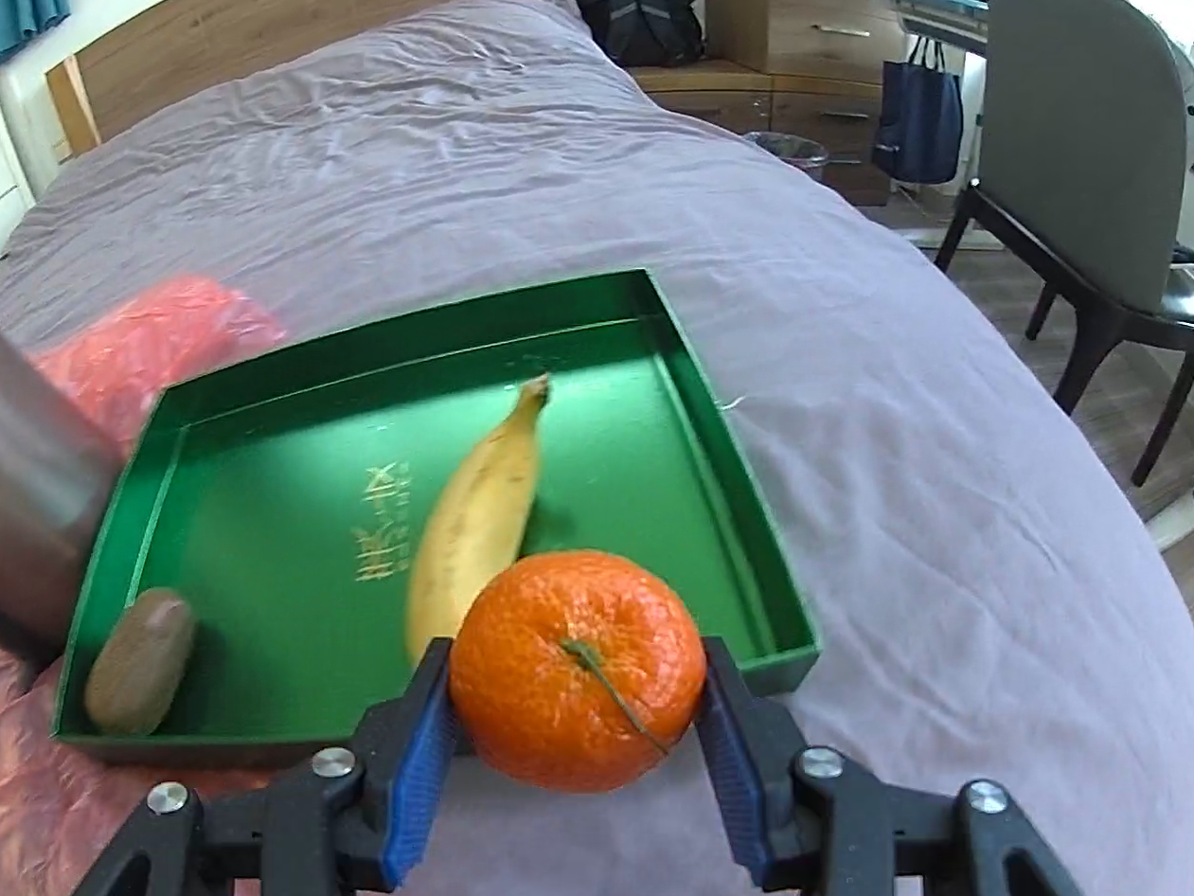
In this shot, the vertical image direction of the orange mandarin with respect to the banana is down.
the depth move for the banana to reach the orange mandarin, relative to the camera, is closer
